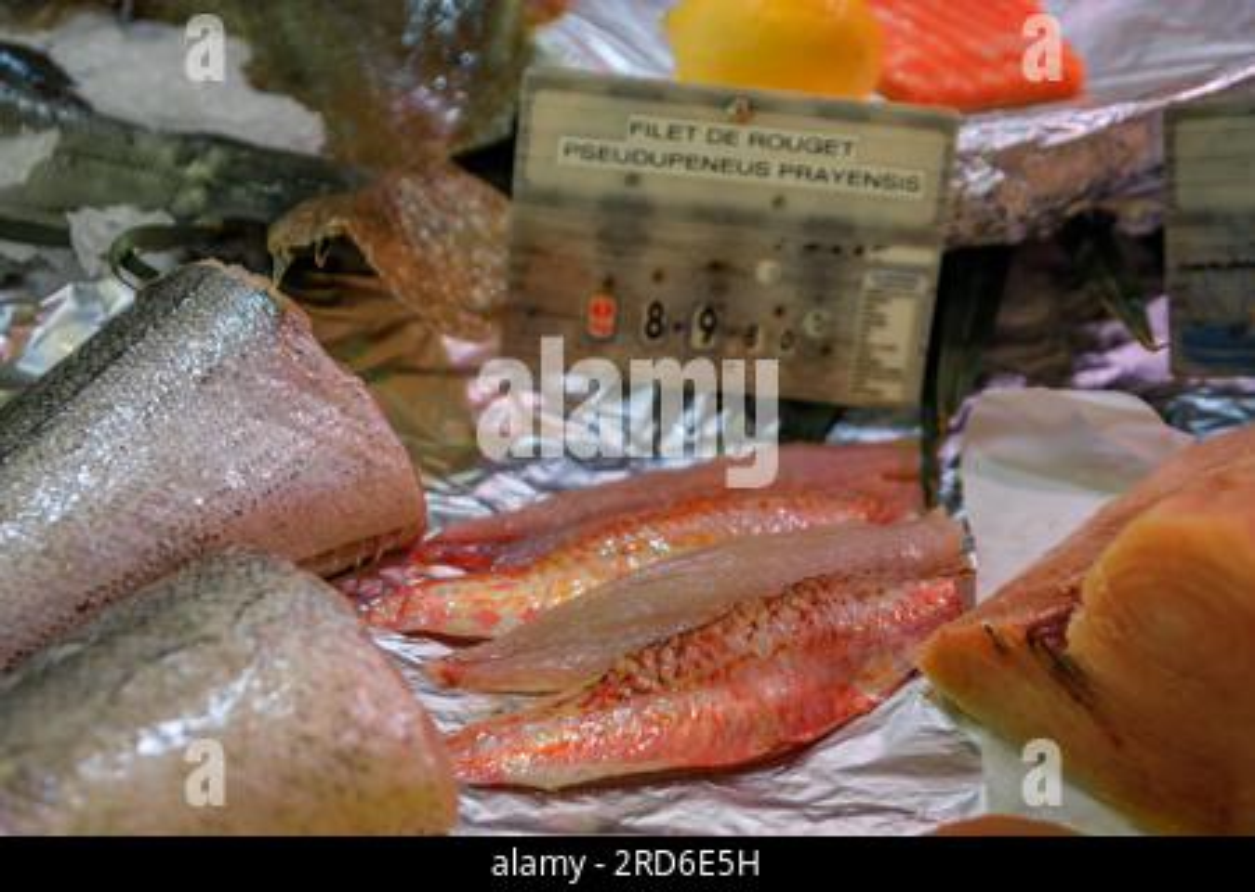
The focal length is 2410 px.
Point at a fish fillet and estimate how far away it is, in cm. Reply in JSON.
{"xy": [603, 561], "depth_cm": 61.2}
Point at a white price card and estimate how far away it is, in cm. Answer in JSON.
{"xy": [729, 232], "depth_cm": 63.6}
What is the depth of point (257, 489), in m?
0.577
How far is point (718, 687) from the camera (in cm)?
55.3
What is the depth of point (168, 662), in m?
0.482
